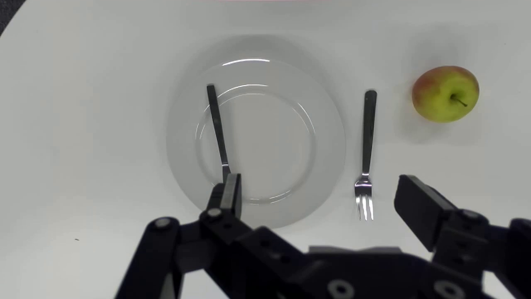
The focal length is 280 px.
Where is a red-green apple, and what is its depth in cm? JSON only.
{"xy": [443, 96], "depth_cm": 32.0}
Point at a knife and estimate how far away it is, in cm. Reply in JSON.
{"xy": [217, 121], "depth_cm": 39.2}
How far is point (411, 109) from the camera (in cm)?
38.8
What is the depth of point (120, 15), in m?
0.388
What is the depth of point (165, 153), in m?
0.441
